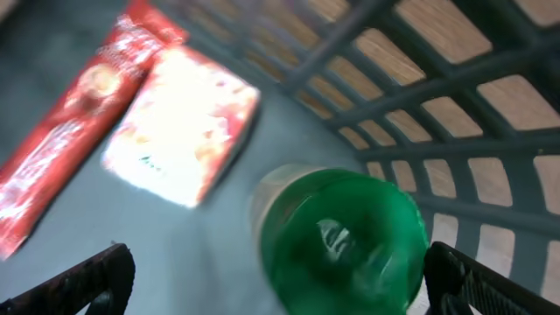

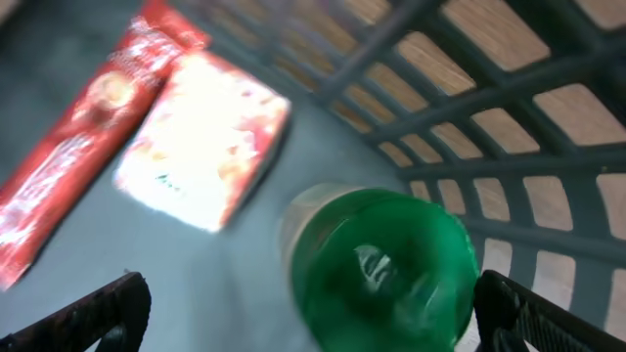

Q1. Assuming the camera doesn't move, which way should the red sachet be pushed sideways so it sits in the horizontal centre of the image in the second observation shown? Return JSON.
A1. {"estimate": "right"}

